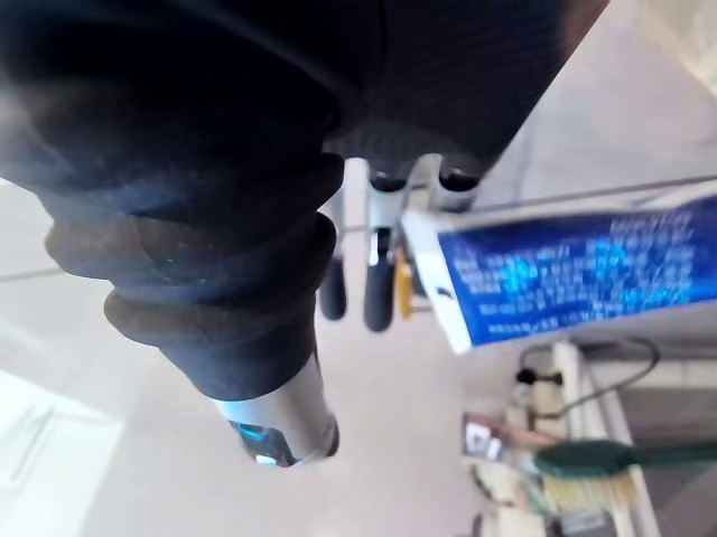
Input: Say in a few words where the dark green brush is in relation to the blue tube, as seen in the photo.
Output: Below the blue tube
Input: Range to the point at <29, 180>? Tell me briefly.
Output: The depth of the point at <29, 180> is 0.042 metres.
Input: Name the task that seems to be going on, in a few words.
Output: Handling a blue tube
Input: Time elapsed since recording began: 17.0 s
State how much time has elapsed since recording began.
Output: 17.0 seconds have elapsed since recording began.
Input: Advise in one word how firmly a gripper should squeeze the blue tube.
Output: Gently
Input: Is the blue tube at <583, 280> or the point at <443, 133> the nearer one? Answer in a sentence.
Output: Checking the blue tube at <583, 280> against the point at <443, 133>, the one with less depth is the point at <443, 133>.
Input: How far is the point at <269, 342> from where the picture was taken? Answer in a sentence.
Output: Looking through the camera, the point at <269, 342> is about 0.067 metres away.
Input: From the camera's point of view, is the point at <426, 59> or the point at <372, 169> farther away? Answer in a sentence.
Output: Of the point at <372, 169> and the point at <426, 59>, the more distant from the viewpoint is the point at <372, 169>.
